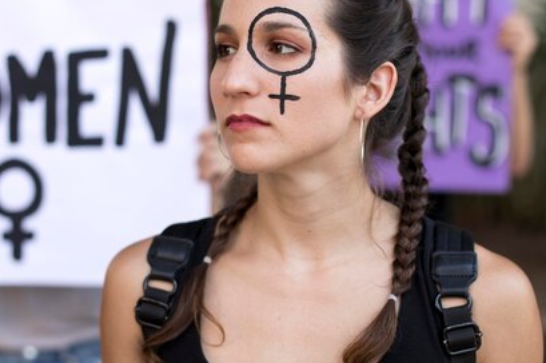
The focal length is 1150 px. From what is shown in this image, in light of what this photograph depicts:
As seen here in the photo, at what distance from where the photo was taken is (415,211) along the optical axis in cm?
204

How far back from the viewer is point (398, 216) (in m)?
2.09

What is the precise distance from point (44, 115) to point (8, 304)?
0.48 metres

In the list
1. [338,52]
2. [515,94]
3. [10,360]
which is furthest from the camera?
[515,94]

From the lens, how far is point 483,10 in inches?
176

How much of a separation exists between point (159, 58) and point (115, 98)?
0.15 meters

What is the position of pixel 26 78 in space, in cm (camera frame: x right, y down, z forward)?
(-63, -26, 289)

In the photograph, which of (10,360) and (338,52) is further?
(10,360)

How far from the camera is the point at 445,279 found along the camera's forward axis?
1.90m

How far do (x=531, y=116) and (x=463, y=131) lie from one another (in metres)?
2.91

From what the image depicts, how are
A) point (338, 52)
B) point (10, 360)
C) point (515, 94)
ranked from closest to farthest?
point (338, 52) < point (10, 360) < point (515, 94)

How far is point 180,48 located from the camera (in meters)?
2.84

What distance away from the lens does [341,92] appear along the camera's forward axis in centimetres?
192

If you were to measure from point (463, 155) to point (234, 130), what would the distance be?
8.41 ft

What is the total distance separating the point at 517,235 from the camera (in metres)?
9.62

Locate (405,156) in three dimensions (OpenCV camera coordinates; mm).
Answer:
(245, -46, 2144)

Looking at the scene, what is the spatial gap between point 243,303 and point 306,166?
260 mm

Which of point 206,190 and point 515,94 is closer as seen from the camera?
point 206,190

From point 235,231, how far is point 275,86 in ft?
1.07

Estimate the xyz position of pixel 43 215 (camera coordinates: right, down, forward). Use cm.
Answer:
(-57, 9, 285)

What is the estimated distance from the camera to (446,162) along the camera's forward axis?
14.3ft

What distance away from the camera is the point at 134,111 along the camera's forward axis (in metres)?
2.86

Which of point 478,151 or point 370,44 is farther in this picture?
point 478,151
